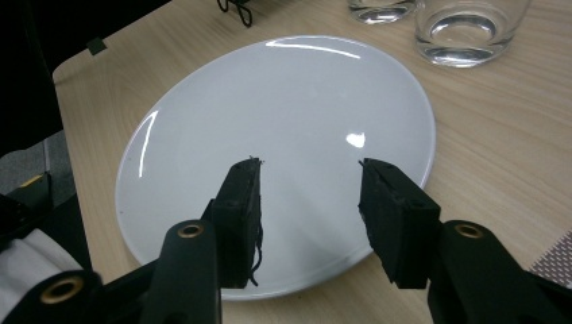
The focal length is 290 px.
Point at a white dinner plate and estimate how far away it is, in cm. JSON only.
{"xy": [283, 122], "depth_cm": 21.3}
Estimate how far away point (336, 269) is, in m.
0.12
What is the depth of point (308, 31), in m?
0.28
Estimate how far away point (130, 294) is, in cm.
6.4
